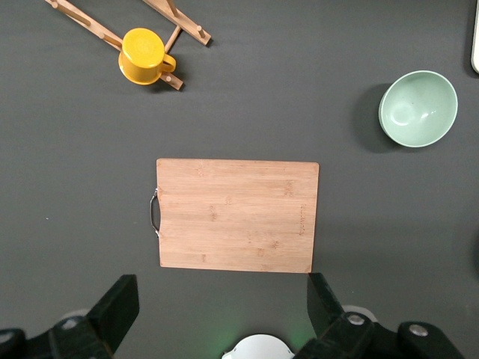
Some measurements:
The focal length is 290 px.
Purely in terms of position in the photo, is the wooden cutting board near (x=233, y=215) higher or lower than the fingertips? higher
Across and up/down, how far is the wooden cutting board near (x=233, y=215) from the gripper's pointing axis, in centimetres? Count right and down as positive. -0.7, 4.5
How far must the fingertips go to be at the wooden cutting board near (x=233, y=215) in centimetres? 44.7
